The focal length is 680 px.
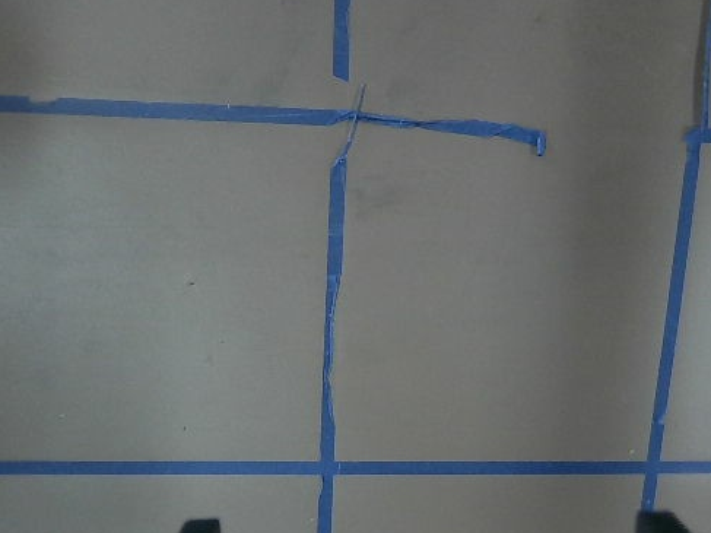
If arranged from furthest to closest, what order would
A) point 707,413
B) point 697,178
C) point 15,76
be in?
point 707,413 > point 697,178 > point 15,76

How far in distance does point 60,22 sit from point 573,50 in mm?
316

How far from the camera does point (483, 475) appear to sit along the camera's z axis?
481mm

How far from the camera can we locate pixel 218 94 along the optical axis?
0.426m

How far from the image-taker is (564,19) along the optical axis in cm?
42.9

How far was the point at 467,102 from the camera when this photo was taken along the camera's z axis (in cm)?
43.5

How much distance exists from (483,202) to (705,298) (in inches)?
6.85

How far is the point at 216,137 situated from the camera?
1.412 feet

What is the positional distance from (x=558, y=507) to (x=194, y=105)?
0.376 metres

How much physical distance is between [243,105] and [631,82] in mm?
250

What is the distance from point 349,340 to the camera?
1.502ft

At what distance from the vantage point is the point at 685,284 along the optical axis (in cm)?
46.4

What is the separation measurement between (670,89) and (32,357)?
452mm

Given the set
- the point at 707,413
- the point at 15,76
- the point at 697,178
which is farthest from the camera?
the point at 707,413

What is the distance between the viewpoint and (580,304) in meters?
0.463

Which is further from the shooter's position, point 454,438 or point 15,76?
point 454,438

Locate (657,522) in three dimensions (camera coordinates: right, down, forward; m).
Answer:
(0.062, 0.053, 0.137)

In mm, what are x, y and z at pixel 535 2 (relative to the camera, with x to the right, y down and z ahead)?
(112, -165, 427)

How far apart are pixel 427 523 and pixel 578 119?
0.986ft

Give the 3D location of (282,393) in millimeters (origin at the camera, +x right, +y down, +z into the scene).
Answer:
(-50, 87, 462)

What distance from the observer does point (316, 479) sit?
0.474m

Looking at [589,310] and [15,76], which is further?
[589,310]
